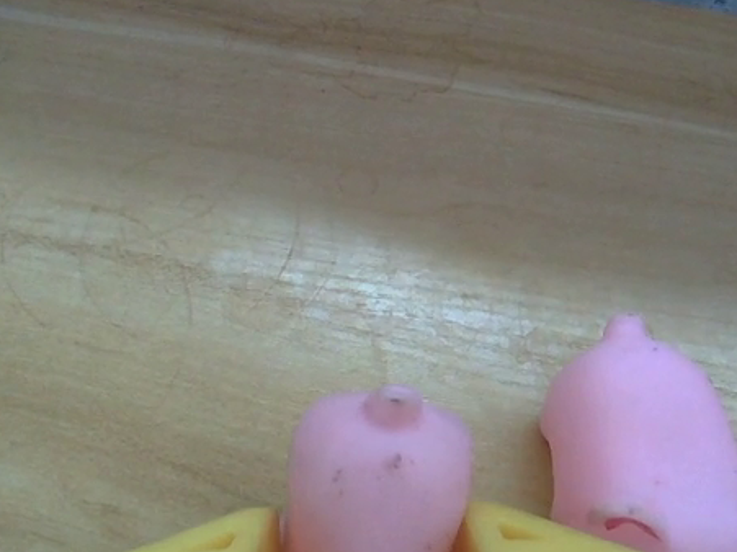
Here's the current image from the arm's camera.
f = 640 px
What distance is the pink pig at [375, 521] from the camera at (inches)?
3.1 inches.
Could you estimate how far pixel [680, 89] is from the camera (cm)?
17.9 centimetres.
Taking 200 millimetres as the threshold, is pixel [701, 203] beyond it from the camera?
No.
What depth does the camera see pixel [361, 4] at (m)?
0.189 metres.
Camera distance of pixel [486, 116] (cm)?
16.8 centimetres.
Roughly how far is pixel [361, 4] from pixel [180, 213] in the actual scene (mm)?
89 millimetres.
